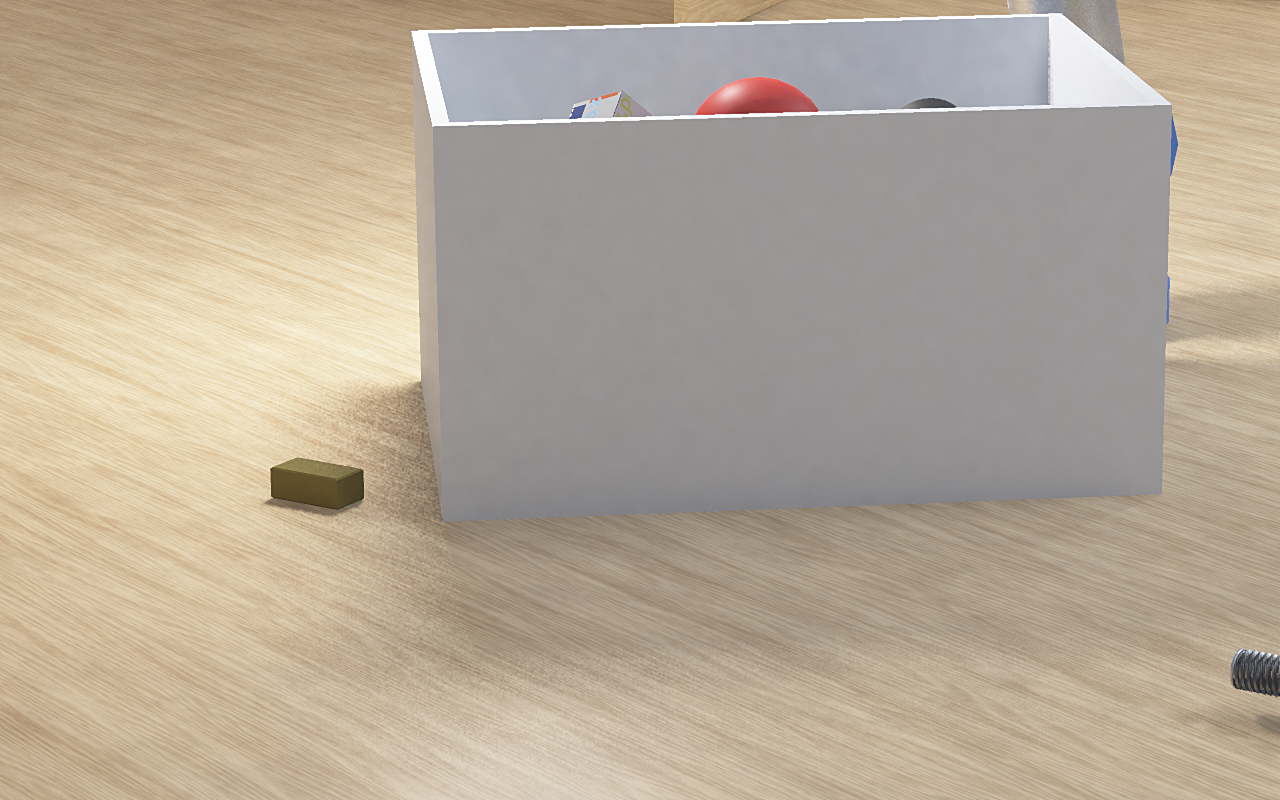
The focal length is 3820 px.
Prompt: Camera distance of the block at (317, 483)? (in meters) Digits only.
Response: 2.12

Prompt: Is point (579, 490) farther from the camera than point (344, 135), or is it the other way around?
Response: point (344, 135)

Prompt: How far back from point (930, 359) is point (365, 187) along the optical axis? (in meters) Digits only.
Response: 0.84

